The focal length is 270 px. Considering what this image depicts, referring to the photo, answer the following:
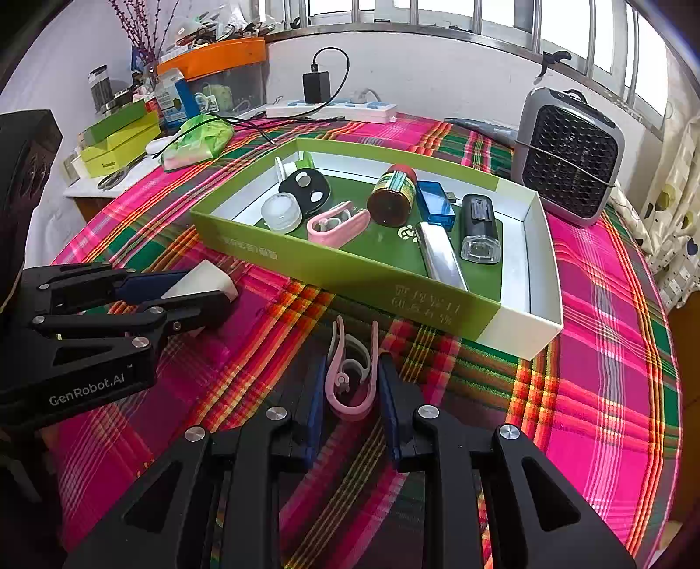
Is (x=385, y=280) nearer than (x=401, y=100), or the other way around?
(x=385, y=280)

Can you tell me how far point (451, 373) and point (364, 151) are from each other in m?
0.203

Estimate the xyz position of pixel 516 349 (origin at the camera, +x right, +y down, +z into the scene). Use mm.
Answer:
(89, 29, 120)

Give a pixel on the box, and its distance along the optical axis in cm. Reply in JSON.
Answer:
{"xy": [350, 280], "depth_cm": 13.9}

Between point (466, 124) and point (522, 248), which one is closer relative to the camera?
point (522, 248)

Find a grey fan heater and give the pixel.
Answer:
[568, 153]

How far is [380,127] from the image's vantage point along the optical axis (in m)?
0.368

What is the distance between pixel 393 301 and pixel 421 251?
0.175ft

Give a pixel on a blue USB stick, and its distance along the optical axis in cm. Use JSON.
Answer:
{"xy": [435, 205], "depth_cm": 18.7}

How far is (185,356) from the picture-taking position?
131 mm

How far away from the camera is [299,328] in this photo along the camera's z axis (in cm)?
14.3

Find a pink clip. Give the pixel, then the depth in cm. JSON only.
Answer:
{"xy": [352, 377], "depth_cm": 12.5}

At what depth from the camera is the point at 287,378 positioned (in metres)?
0.125

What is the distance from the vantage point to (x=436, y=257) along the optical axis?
0.159m

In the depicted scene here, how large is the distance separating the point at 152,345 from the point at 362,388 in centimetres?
9.4

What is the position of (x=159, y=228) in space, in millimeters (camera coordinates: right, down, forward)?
(-189, -66, 215)

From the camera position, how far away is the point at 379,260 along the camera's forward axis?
17.2 cm

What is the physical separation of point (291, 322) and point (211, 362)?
0.050 metres

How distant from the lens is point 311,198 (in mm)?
198

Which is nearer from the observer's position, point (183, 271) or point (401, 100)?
point (183, 271)

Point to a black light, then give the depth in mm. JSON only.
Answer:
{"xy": [479, 228], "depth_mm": 162}

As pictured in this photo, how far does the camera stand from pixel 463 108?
0.462 metres
